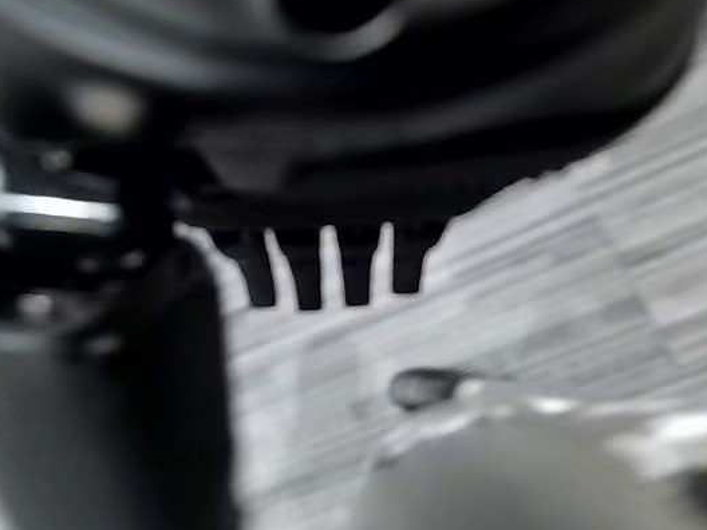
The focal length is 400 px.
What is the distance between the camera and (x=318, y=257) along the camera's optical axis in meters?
0.115

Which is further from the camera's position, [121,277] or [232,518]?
[232,518]

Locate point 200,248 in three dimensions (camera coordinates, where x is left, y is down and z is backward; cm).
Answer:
(3.0, -0.3, -8.1)

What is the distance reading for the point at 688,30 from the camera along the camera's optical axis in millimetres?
52

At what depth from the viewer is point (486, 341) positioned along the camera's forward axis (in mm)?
571

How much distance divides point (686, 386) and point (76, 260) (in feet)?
2.354

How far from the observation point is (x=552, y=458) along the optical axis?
0.192m

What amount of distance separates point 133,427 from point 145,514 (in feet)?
0.061

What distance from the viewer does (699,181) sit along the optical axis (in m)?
0.552

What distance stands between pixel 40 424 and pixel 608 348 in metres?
0.647

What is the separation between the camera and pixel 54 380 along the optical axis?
0.197 feet

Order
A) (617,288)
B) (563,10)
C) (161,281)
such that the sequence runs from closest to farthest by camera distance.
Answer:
(563,10), (161,281), (617,288)

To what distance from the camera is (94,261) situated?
0.204 feet

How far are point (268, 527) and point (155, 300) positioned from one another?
2.240ft

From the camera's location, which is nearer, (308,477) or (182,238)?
(182,238)

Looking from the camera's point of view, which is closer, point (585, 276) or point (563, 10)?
point (563, 10)

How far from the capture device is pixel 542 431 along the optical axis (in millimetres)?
233

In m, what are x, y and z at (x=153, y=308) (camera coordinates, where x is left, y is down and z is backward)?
(0.032, 0.007, -0.065)

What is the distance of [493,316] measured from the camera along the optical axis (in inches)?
22.47

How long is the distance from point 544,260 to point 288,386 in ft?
1.356

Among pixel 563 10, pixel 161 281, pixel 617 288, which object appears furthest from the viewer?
pixel 617 288

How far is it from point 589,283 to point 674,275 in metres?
0.111

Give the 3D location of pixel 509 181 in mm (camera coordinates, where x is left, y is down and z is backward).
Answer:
(-25, -13, -66)
